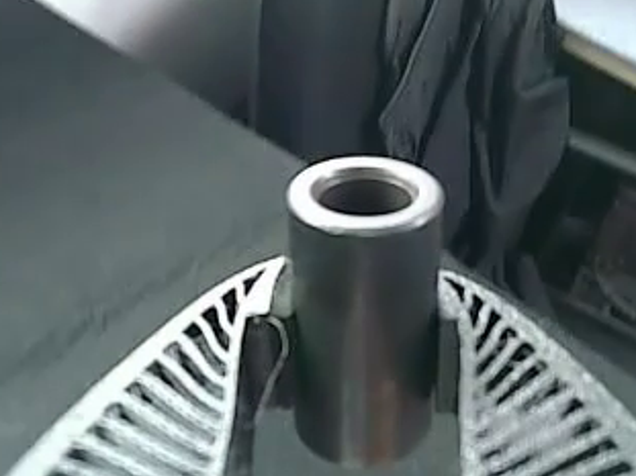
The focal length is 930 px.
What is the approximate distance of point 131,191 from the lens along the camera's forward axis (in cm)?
51.8

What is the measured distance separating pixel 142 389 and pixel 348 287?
0.026m

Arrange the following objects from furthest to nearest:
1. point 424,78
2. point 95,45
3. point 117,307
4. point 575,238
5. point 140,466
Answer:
point 575,238 > point 424,78 > point 95,45 > point 117,307 > point 140,466

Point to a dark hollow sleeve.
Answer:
(365, 368)

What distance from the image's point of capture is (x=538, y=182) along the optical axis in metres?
1.065

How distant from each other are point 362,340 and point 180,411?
26 mm

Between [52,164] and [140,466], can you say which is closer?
[140,466]

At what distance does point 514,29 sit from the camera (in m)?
0.987

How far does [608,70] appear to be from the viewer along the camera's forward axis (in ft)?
3.417

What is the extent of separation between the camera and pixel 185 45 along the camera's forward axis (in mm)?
917

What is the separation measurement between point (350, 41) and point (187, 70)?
0.694 ft

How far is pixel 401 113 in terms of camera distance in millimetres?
892

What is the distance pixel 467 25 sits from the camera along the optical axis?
0.968m

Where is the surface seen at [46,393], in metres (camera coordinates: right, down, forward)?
(-0.107, 0.061, 0.388)

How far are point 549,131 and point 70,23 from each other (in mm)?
582

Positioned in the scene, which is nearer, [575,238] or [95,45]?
[95,45]

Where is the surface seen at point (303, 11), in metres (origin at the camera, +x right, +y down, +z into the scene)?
(-0.013, -0.190, 0.765)

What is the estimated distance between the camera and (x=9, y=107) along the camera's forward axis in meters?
0.548
